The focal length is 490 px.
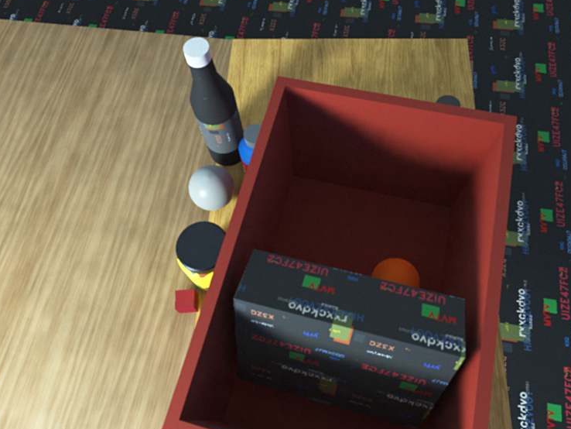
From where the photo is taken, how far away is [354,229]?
2.312 feet

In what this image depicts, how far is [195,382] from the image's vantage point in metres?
0.442

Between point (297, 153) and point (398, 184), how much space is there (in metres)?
0.149

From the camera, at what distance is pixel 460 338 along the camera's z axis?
17.00 inches

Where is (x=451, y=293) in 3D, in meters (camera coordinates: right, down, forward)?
(0.199, 0.094, 0.588)

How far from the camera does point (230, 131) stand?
68.0cm

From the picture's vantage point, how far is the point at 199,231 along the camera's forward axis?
0.618 m

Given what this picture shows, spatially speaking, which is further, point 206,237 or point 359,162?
point 359,162

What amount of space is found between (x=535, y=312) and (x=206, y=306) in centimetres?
119.9

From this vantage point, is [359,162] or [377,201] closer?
[359,162]

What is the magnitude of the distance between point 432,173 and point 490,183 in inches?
4.93

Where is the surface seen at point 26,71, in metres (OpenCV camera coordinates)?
(-0.466, -0.257, 0.866)

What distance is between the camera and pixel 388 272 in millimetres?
611

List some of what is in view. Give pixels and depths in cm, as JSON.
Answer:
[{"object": "box", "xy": [347, 338], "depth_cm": 44.5}, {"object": "bottle", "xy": [213, 104], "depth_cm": 62.4}, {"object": "jar", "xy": [200, 251], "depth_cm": 60.8}, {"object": "ball", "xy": [211, 187], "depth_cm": 67.7}]

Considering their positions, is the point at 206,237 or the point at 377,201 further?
the point at 377,201

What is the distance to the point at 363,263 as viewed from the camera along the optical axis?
0.684m

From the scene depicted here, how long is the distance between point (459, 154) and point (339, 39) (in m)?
0.372

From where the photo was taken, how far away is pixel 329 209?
0.719 meters
